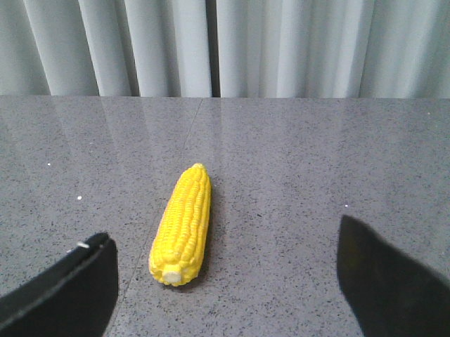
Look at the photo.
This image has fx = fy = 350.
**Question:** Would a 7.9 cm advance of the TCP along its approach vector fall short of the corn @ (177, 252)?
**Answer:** yes

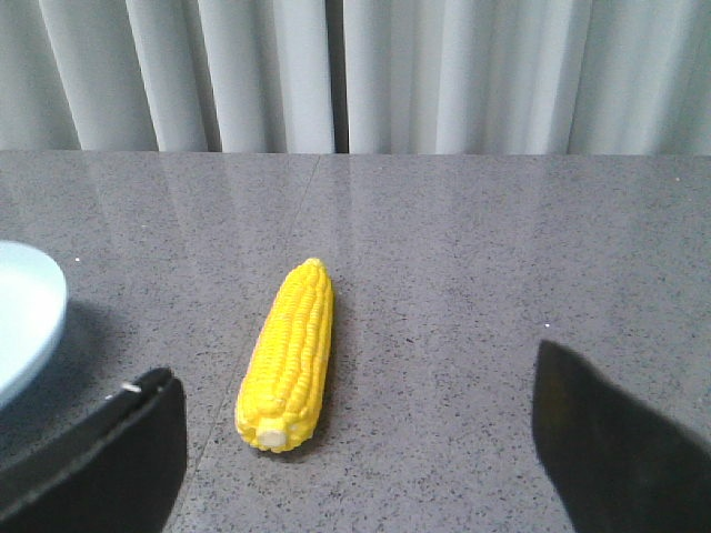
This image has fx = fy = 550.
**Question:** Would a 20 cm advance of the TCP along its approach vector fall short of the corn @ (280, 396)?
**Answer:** no

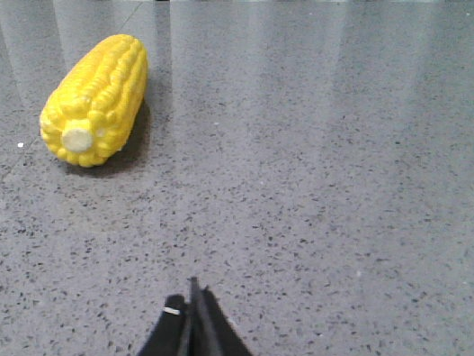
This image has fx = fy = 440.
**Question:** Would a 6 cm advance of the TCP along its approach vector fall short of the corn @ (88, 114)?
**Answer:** yes

